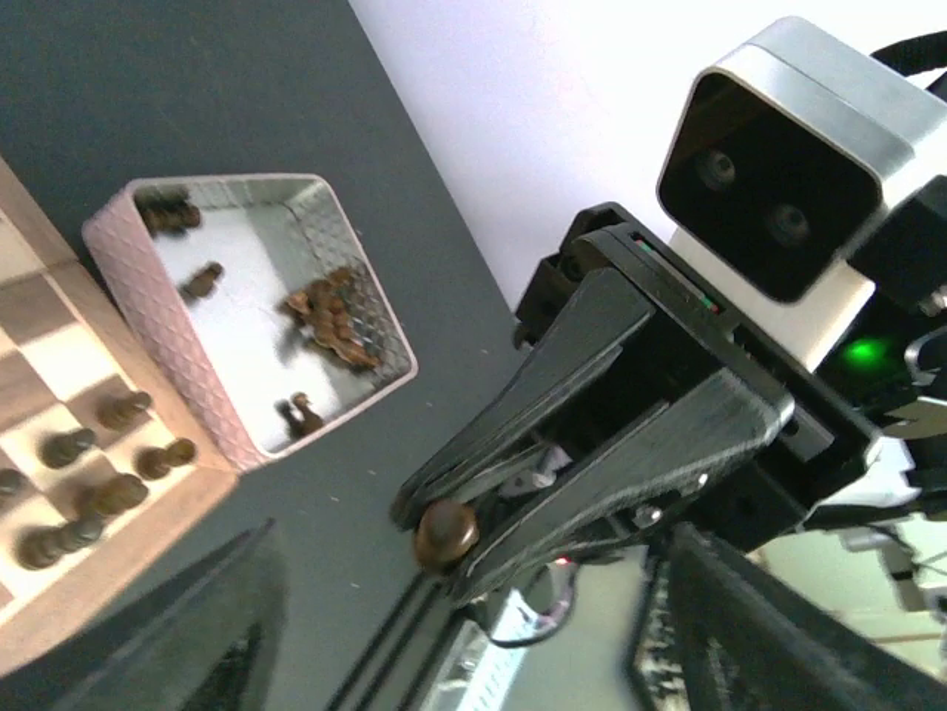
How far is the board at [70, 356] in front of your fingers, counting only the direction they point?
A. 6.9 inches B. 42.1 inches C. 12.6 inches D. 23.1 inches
A.
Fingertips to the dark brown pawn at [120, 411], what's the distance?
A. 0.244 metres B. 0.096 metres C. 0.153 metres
A.
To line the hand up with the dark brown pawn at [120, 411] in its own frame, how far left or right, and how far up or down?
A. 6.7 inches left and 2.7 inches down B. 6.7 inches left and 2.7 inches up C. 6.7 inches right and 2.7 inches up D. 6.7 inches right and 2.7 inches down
A.
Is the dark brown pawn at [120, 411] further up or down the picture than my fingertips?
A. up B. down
A.
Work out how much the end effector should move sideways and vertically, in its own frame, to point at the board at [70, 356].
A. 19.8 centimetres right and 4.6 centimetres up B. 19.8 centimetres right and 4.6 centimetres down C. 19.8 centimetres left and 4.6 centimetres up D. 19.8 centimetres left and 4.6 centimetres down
D.
